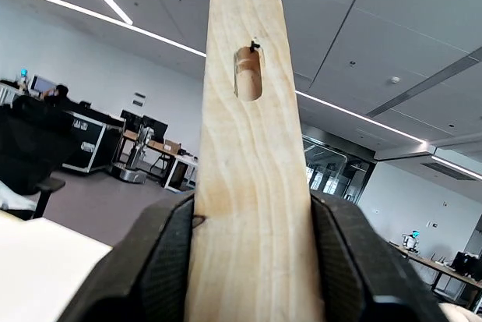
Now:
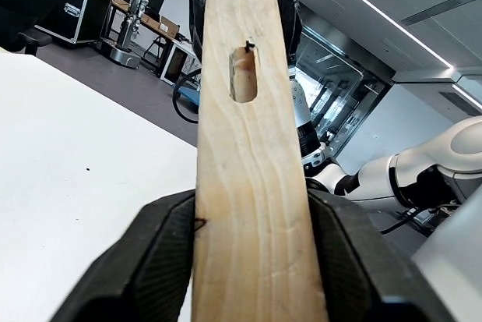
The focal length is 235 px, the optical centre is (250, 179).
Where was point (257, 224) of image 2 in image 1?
moved
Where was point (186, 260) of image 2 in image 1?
on the gripper
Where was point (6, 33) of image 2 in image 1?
[25, 182]
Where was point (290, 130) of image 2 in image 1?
moved
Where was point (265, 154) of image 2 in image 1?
moved
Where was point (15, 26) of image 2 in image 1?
[34, 175]
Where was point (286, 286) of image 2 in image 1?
moved
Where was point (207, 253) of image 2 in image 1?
moved
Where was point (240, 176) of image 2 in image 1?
moved
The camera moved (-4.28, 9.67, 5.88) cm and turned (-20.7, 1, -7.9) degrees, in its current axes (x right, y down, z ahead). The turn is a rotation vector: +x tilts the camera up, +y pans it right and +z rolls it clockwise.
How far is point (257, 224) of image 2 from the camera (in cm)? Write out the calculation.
Match in image 1: it moved, so can't triangulate
Estimated depth ≈ 7.7 cm
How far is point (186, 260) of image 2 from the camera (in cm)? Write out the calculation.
Match in image 1: it moves with the camera, so can't triangulate
Estimated depth ≈ 7.4 cm
